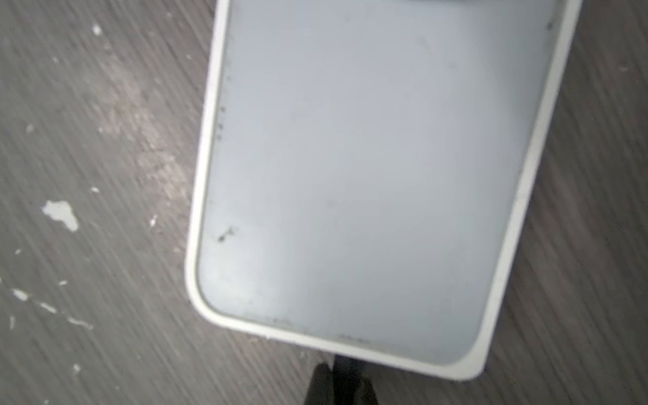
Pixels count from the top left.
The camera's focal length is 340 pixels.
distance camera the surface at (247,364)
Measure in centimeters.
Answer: 11 centimeters
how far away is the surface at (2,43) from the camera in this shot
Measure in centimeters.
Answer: 10 centimeters
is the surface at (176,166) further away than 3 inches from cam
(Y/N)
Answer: Y
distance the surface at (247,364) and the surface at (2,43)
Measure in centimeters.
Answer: 11 centimeters
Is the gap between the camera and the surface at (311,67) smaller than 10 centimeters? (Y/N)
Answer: Y
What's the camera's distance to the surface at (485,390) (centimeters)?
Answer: 10 centimeters
